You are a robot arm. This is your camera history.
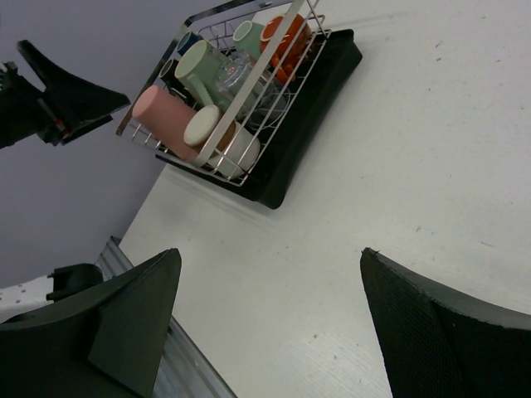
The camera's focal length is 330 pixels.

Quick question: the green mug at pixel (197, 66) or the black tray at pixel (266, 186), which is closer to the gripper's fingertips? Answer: the black tray
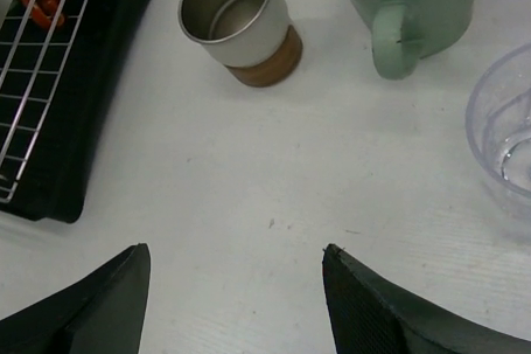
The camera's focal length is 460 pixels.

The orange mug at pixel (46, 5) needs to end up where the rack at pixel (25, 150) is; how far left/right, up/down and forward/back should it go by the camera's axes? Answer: 2.4 cm left; 13.1 cm down; 1.2 cm forward
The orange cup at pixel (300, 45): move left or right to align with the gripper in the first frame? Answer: left
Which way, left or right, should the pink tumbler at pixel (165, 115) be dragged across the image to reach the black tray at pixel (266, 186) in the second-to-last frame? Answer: right
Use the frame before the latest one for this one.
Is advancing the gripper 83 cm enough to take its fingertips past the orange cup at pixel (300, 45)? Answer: yep
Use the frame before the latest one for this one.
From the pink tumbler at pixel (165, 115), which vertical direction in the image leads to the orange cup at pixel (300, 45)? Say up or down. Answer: up
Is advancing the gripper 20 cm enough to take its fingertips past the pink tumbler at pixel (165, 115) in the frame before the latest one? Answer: nope
